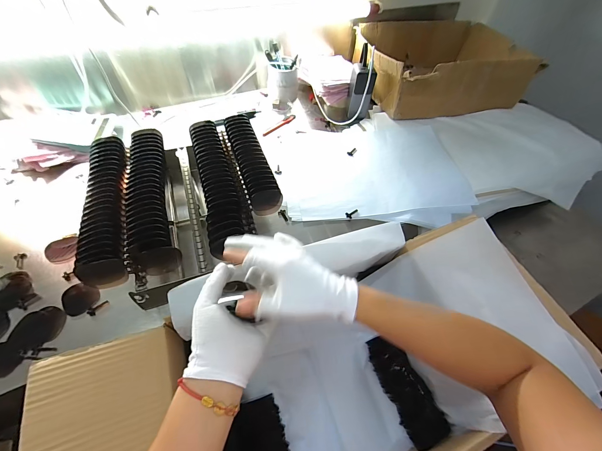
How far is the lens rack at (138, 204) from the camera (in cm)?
48.8
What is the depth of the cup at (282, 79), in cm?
77.7
